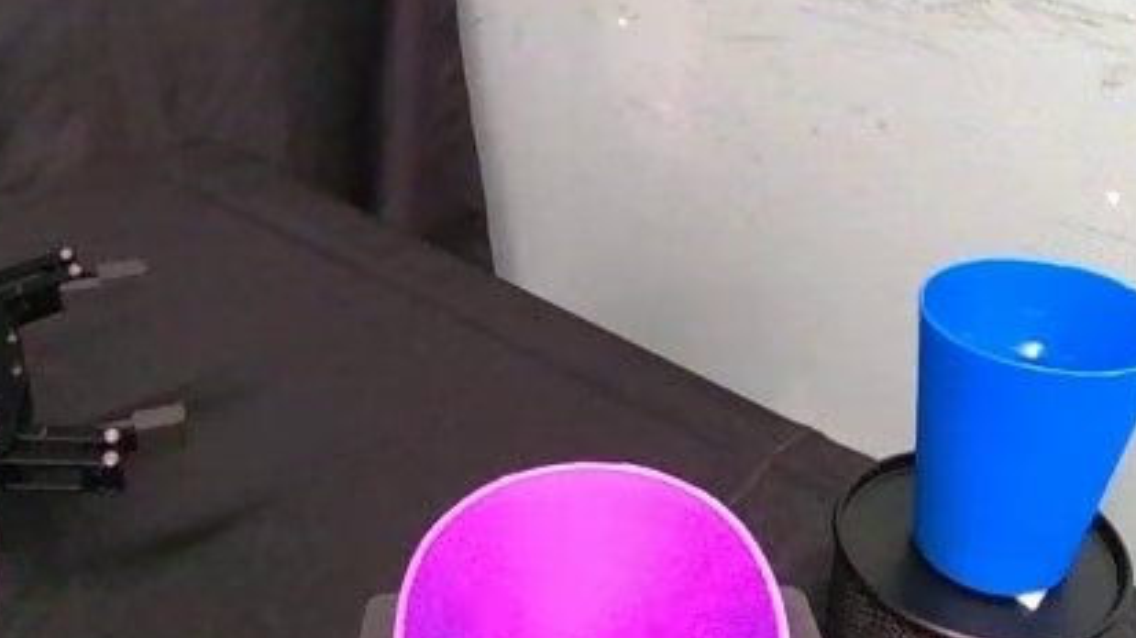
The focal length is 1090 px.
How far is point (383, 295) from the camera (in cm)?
66.4
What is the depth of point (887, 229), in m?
0.778
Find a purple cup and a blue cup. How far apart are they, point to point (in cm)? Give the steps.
Purple cup: at (592, 633), depth ≈ 17.2 cm
Blue cup: at (1019, 427), depth ≈ 27.3 cm
Difference in the image plane ≈ 11.7 cm
Depth difference = 27.3 - 17.2 = 10.1 cm
Distance = √(difference in the image plane² + depth difference²) = √(11.7² + 10.1²) = 15.5 cm
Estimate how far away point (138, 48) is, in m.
0.845
